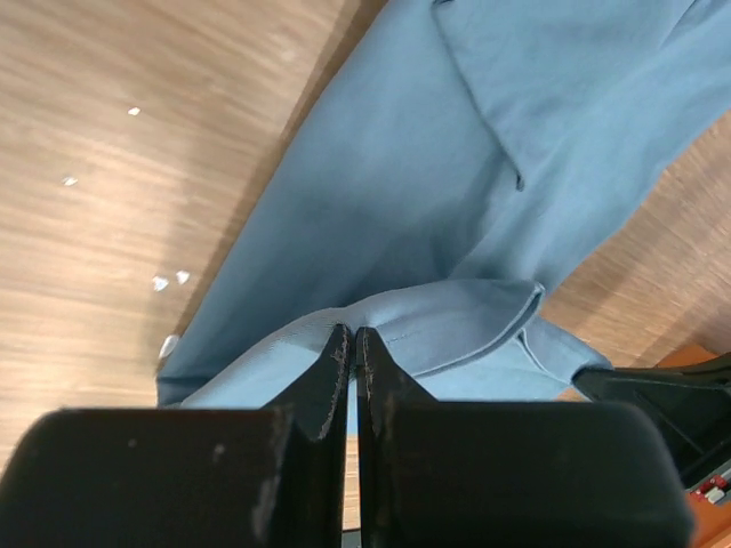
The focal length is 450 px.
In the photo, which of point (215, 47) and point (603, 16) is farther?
point (603, 16)

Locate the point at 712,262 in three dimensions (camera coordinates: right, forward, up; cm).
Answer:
(34.0, 43.6, 1.4)

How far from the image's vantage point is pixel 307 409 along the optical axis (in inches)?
3.08

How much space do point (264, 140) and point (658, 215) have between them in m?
0.315

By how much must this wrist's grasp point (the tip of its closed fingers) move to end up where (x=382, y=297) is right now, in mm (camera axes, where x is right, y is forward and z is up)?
(10, 44, 9)

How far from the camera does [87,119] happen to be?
160 mm

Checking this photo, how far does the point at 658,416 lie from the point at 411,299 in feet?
0.646

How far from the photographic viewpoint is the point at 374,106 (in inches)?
7.62

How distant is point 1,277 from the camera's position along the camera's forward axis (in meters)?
0.181

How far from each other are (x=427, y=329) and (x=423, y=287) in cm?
2.3

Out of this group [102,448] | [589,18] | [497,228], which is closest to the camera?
[102,448]

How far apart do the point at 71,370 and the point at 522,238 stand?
26.2 centimetres

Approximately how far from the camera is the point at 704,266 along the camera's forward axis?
43.6 cm

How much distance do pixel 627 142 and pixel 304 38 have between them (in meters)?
0.213

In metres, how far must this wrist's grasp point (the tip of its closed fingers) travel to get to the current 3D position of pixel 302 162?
0.088

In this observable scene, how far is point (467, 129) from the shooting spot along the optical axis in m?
0.220

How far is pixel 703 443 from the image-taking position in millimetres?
266

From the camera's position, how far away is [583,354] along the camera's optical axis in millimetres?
293

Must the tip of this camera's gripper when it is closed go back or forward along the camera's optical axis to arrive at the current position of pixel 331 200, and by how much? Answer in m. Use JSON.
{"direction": "forward", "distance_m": 0.065}

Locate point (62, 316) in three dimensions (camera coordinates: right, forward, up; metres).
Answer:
(-0.138, 0.201, -0.018)

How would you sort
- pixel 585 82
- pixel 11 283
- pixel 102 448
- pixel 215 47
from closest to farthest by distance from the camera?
1. pixel 102 448
2. pixel 215 47
3. pixel 11 283
4. pixel 585 82

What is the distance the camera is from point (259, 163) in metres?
0.196

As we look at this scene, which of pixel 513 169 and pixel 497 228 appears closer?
pixel 513 169

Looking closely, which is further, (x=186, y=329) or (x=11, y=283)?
(x=186, y=329)

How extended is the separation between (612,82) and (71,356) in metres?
0.304

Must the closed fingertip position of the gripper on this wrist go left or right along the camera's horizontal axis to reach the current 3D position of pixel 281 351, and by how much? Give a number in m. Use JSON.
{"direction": "left", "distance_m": 0.034}

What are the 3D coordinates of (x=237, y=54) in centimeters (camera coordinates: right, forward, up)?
(-4.8, 16.6, 8.3)
